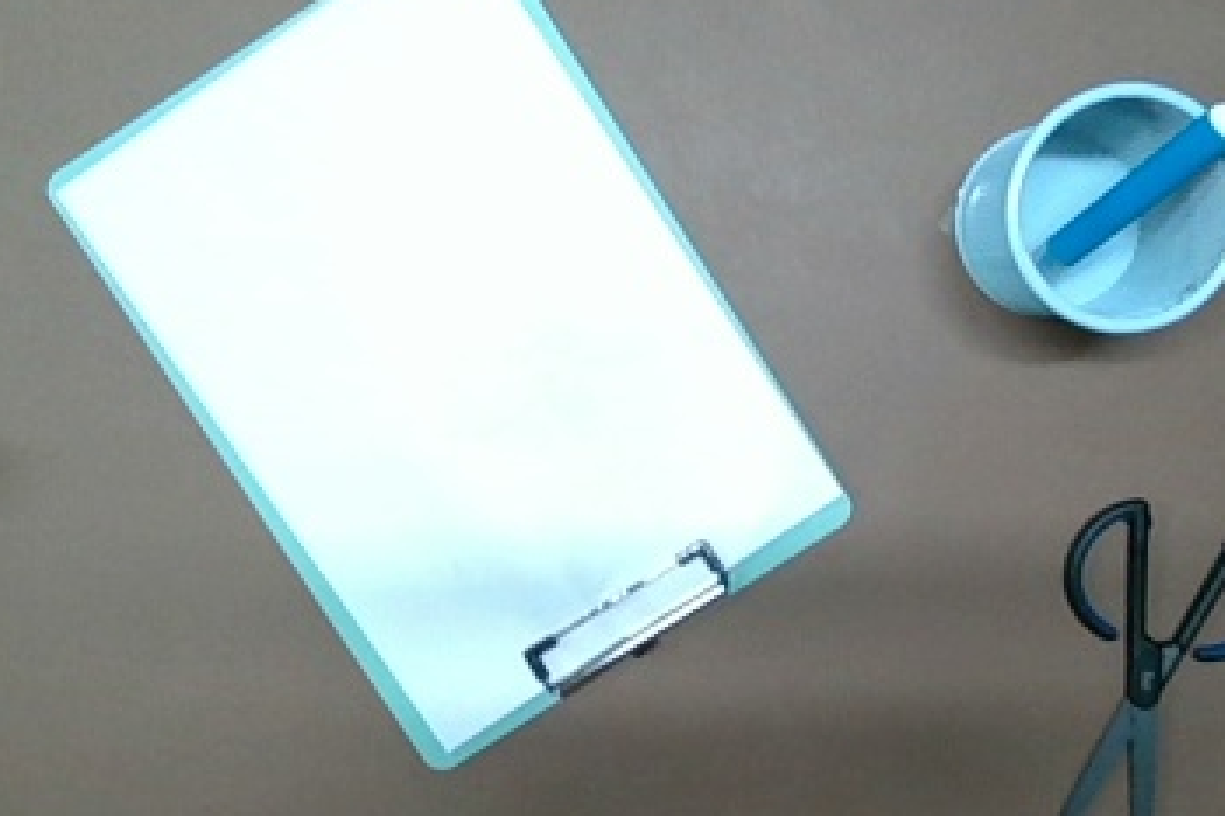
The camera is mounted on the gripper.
Prompt: If the blue marker seen at (1216, 127) marks the destination, how far should the clipboard seen at (390, 246) travel left/right, up/down and forward/back as the camera sees it? (Unit: metres)
Response: right: 0.312 metres / up: 0.024 metres / back: 0.113 metres

Prompt: Is the clipboard seen at (390, 246) narrow enough for gripper fingers that max out at 0.3 metres? Answer yes or no.
Response: yes

